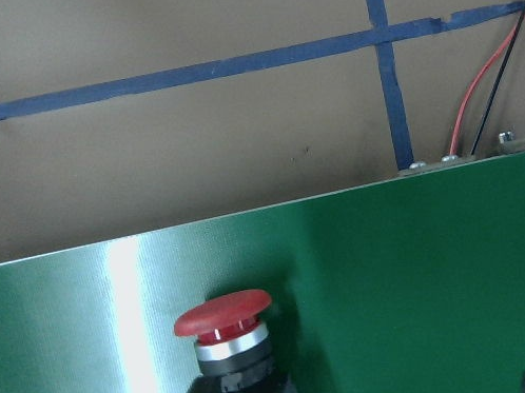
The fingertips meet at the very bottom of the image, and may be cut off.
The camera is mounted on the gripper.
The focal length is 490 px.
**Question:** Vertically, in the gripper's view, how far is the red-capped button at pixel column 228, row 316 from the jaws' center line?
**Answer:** up by 1.1 cm

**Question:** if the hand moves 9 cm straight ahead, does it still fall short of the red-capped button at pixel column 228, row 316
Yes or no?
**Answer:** no

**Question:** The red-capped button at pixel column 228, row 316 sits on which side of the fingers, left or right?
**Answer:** left

